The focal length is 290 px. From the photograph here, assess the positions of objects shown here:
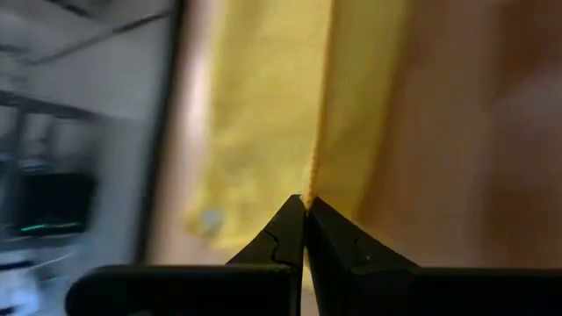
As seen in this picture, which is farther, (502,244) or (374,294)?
(502,244)

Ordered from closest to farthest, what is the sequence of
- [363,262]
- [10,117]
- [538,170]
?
[363,262]
[538,170]
[10,117]

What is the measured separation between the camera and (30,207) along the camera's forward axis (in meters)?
2.068

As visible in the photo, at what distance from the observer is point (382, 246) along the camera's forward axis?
0.222 feet

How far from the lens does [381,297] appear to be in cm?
4.6

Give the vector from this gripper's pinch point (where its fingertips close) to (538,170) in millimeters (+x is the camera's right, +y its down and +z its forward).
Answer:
(120, -14, 34)

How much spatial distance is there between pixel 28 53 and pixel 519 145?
3.919 metres

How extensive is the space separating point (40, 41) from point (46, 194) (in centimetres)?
162.3

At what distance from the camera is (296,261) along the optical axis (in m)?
0.060

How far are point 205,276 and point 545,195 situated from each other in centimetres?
17.7

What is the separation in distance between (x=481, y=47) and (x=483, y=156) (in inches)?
2.54

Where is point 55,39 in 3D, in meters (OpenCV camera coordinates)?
(-2.079, -1.113, 2.568)

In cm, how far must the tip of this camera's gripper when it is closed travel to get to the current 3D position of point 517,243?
11.8

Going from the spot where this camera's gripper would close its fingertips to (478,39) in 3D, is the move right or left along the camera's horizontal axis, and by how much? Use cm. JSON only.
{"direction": "right", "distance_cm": 10.5}

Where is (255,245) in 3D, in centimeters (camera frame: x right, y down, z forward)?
(-0.6, 2.0, 6.7)

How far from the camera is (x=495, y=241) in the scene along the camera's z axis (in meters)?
0.149

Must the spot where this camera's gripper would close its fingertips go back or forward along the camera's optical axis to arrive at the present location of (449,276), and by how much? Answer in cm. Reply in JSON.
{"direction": "back", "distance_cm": 7.4}

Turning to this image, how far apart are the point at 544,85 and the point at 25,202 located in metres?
2.810

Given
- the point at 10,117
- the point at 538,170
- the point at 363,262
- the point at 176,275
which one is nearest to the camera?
the point at 176,275

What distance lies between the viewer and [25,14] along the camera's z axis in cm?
276.2

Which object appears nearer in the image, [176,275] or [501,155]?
[176,275]

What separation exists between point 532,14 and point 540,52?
2.3 cm

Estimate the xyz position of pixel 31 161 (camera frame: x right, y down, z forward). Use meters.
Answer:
(-1.931, 0.009, 2.153)

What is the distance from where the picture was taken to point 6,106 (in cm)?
213.3

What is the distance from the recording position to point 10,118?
212.6 cm

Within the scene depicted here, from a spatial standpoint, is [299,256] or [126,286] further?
[299,256]

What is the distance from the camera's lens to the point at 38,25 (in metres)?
2.715
